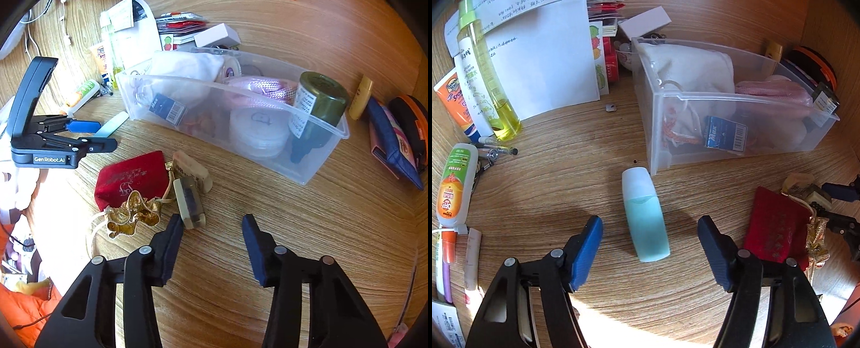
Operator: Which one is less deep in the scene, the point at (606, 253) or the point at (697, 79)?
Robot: the point at (606, 253)
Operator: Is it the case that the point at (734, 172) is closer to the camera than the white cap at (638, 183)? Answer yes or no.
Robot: no
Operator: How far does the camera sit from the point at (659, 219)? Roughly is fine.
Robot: approx. 11 centimetres
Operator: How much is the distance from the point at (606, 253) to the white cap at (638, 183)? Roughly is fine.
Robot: approx. 6 centimetres
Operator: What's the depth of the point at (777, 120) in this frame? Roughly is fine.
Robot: approx. 11 centimetres
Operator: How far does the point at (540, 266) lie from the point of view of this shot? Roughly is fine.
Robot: approx. 6 centimetres
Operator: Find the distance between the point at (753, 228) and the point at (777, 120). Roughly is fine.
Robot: approx. 9 centimetres
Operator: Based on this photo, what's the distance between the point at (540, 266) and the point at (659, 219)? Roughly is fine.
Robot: approx. 8 centimetres
